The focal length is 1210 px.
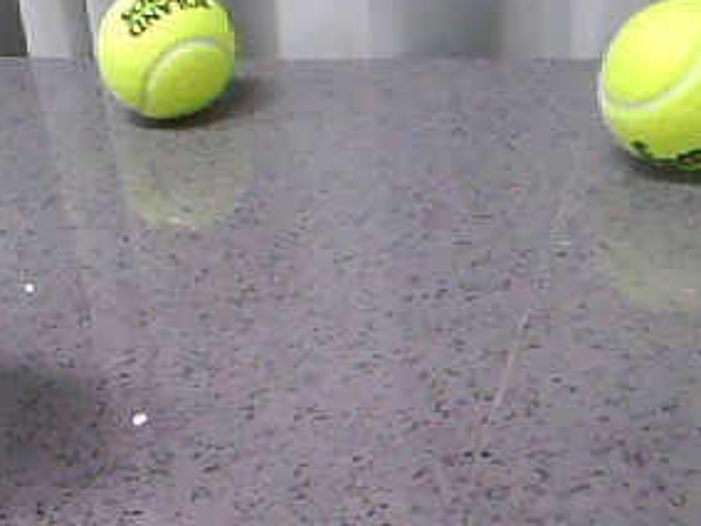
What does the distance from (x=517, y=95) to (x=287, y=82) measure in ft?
0.39

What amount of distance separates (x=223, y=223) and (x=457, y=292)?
114mm

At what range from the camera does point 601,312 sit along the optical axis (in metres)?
0.43

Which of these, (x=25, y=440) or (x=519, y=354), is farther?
(x=519, y=354)

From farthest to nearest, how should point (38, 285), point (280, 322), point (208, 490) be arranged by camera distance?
point (38, 285) > point (280, 322) > point (208, 490)

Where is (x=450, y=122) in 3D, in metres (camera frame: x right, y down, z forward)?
(0.046, -0.065, 0.585)

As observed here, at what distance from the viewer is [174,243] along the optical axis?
49.5 cm

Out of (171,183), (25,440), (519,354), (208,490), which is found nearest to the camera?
(208,490)

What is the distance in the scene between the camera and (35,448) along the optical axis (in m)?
0.37

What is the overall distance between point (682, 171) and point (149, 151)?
23.7 centimetres

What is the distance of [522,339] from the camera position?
418mm

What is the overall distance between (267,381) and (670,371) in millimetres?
126

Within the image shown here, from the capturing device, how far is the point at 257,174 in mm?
549

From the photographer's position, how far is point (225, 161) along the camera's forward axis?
0.56 m

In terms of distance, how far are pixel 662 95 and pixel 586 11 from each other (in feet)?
0.58

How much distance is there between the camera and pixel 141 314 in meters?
0.44

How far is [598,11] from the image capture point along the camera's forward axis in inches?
25.62

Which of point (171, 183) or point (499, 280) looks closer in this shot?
point (499, 280)

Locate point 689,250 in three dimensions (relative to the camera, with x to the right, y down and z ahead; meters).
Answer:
(0.121, -0.004, 0.465)

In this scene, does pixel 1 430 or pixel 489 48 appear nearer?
pixel 1 430

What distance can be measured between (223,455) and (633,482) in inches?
4.62

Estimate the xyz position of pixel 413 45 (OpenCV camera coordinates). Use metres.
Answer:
(0.033, -0.117, 0.678)

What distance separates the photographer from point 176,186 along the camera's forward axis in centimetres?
54.4
